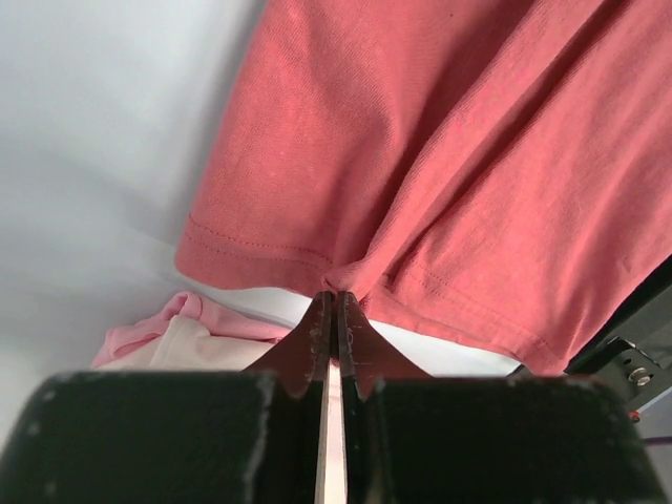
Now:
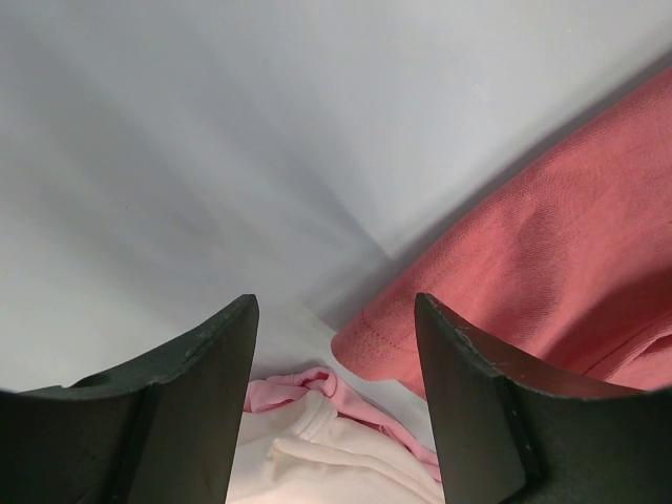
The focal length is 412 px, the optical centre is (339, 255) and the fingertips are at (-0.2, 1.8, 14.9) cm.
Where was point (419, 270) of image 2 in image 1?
[222, 143]
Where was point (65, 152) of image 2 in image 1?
out of view
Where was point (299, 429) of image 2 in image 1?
[160, 355]
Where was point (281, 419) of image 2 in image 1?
[145, 354]
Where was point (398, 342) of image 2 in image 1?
[237, 235]
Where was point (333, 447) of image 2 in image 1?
[207, 366]
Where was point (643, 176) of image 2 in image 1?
out of view
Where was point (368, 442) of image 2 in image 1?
[256, 355]
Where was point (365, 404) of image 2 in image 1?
[249, 321]
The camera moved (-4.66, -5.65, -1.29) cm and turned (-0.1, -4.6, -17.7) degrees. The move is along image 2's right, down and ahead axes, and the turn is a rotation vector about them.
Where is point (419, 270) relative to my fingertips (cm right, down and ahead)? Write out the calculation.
In image 1: (222, 143)
Lens distortion: small
Corrected for the turn = (222, 143) rotated by (0.1, 4.6, 17.7) degrees = (295, 119)
Shift in y = 119 − 270 = -151 px
Pixels from centre = 119 − 255 = -136 px
Depth = (focal length × move down − pixels from centre × move ahead) ÷ shift = (412 × (-5.65) − (-136) × (-1.29)) ÷ (-151) = (-2327.8 − 175.44) ÷ (-151) = -2503.24 ÷ (-151) = 16.6 cm
Right of the camera = (x − centre x) × depth ÷ focal length = (419 − 339) × 16.6 ÷ 412 = 3.2 cm
Down from the camera = (y − centre y) × depth ÷ focal length = (270 − 255) × 16.6 ÷ 412 = 0.6 cm
From the fingertips = (right, down, depth) − fingertips = (3.2, 0.6, 16.6) − (-0.2, 1.8, 14.9) = (3.4, -1.2, 1.7) cm
Would closing now pinch that exact spot? no
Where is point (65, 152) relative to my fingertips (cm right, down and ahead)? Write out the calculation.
In image 1: out of view, so can't triangulate
Estimated depth ≈ 13.7 cm
Right of the camera = (x − centre x) × depth ÷ focal length = (65 − 339) × 13.7 ÷ 412 = -9.1 cm
Down from the camera = (y − centre y) × depth ÷ focal length = (152 − 255) × 13.7 ÷ 412 = -3.4 cm
From the fingertips = (right, down, depth) − fingertips = (-9.1, -3.4, 13.7) − (-0.2, 1.8, 14.9) = (-8.9, -5.2, -1.2) cm
Would closing now pinch that exact spot? no
